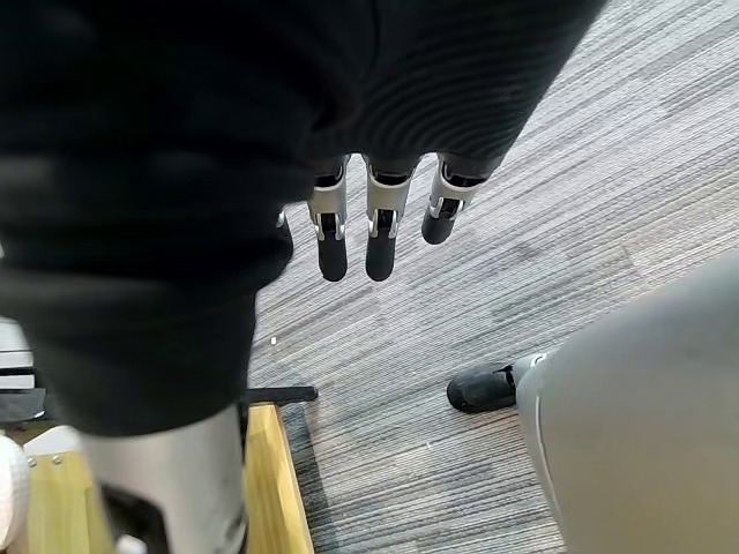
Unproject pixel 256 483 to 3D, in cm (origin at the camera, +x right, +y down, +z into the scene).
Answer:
(-14.7, 27.8, 49.7)

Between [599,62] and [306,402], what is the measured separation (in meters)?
0.70

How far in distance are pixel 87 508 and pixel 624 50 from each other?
2.710 ft

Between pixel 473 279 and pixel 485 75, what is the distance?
0.49 meters

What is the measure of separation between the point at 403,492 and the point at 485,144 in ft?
1.75

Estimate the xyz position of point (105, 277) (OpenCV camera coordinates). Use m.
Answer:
(-0.030, -0.001, 0.042)

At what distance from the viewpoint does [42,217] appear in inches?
1.48

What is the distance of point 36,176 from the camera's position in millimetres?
35

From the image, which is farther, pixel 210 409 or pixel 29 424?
pixel 29 424

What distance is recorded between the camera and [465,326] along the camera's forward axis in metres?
0.51

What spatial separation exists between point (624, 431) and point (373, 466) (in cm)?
51.0

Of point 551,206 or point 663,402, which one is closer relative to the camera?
point 663,402

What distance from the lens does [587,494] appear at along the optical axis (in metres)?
0.09

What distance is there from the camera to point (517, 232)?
508 mm

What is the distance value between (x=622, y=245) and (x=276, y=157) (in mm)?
535

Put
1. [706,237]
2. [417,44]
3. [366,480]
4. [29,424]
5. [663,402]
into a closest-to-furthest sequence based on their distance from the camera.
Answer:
[417,44] → [663,402] → [29,424] → [706,237] → [366,480]

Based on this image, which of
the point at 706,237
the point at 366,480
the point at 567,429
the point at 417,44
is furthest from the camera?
the point at 366,480

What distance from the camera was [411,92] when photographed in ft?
0.20

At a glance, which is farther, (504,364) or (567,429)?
(504,364)

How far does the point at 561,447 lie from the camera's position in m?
0.10

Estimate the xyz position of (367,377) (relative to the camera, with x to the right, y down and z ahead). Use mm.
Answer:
(14, 143, 560)

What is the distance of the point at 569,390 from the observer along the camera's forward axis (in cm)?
9.9

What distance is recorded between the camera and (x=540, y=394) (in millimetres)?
125
